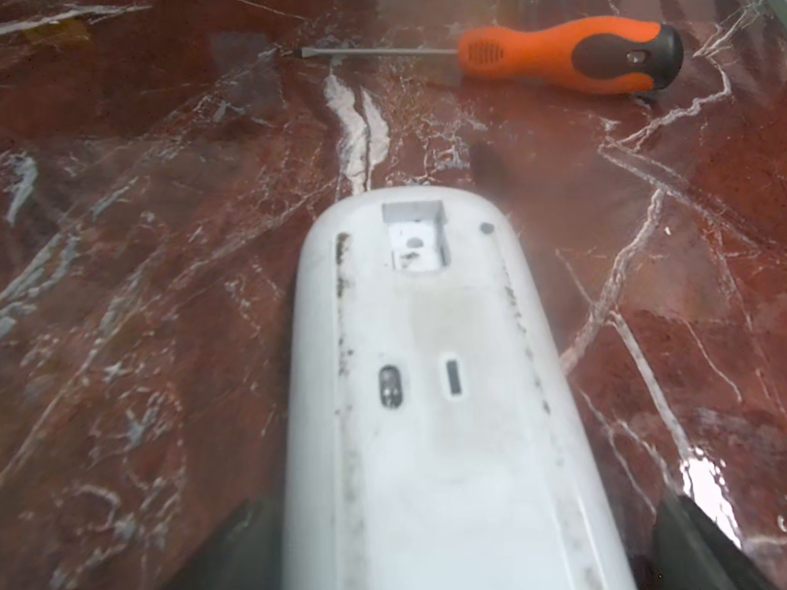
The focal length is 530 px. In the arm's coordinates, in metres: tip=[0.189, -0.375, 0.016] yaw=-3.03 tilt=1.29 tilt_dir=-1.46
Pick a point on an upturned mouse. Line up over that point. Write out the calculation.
Upturned mouse: at (437, 372)
Where the gripper would land: (463, 516)
Offset right in the image: about -0.004 m
Offset up in the image: about 0.018 m
Image right, in the arm's axes = (cos(yaw), sin(yaw)) = (cos(-3.03), sin(-3.03)) = (-0.994, -0.111)
Image up, in the arm's axes = (-sin(yaw), cos(yaw)) = (0.111, -0.994)
Move = offset right * image right + offset up * image up = -0.004 * (-0.994, -0.111) + 0.018 * (0.111, -0.994) = (0.006, -0.017) m
Goal = tip + move = (0.189, -0.375) + (0.006, -0.017) = (0.195, -0.392) m
Distance to move = sqrt(0.006^2 + (-0.017)^2) = 0.018 m
Lined up before moving (within 0.02 m)? 0.018 < 0.02, so yes
